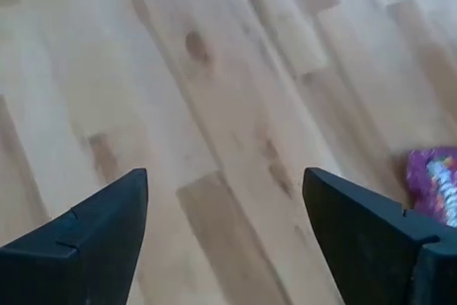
(1) what sideways move puts the gripper in line with the purple packet at [441, 179]?
a: 7.5 inches left b: 7.5 inches right
Solution: b
(2) How far should the end effector advance along its axis to be level with the purple packet at [441, 179]?
a: 2.6 inches b: 11.7 inches c: 24.9 inches d: 5.5 inches
Solution: d
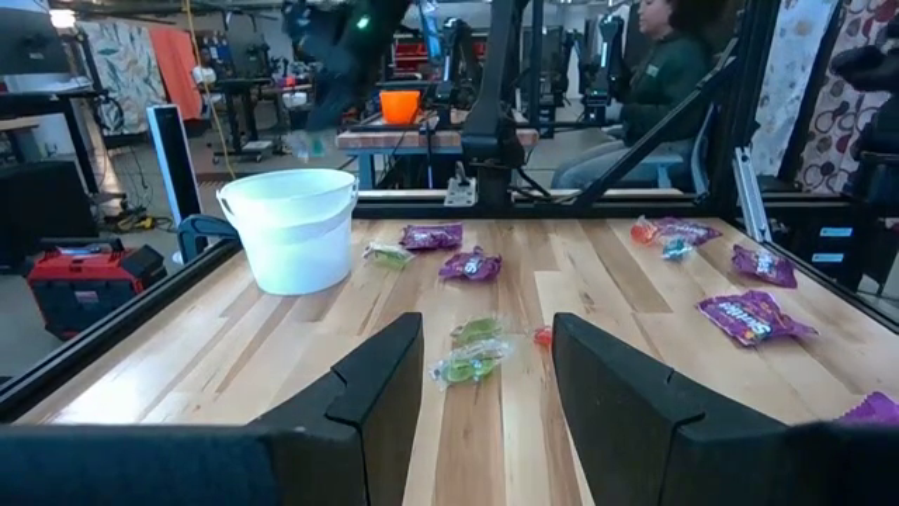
(3) what sideways move puts the gripper in line with the white bucket at [288, 205]?
a: 7.0 inches left b: 7.0 inches right
Solution: a
(4) How far should the end effector advance along its axis to be level with the white bucket at [288, 205]?
a: 14.0 inches b: 9.2 inches c: 4.0 inches d: 6.1 inches
Solution: a
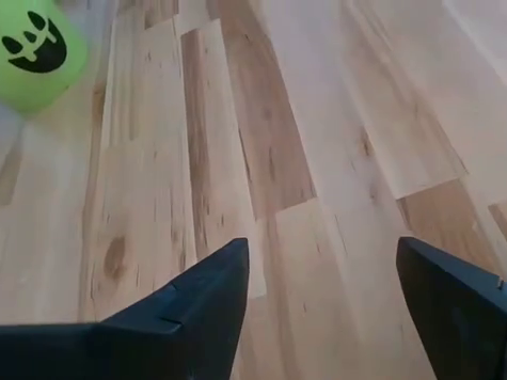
(5) what sideways move puts the gripper in line with the lime green bucket at [16, 43]?
a: 10.4 inches left b: 10.4 inches right
Solution: a
(6) How far should the end effector advance along its axis to be level with the lime green bucket at [16, 43]?
a: 9.5 inches b: 3.0 inches c: 5.3 inches d: 16.8 inches
Solution: a
